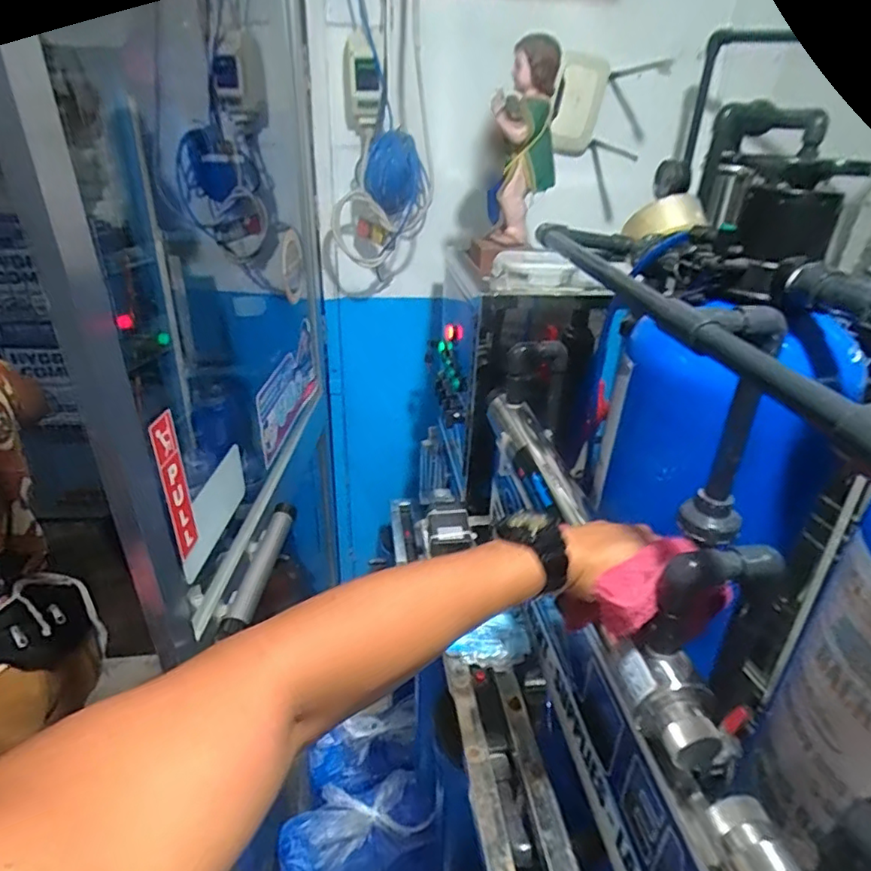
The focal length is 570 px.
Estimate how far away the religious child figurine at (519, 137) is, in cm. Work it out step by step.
Edges: (520, 40), (488, 272)
True size ~ 44.5 cm
Apparent size = sqrt((520 - 488)**2 + (272 - 40)**2) = 234 px
Distance from the camera = focal length * true size / apparent size = 570 * 44.5 / 234 = 108.4 cm
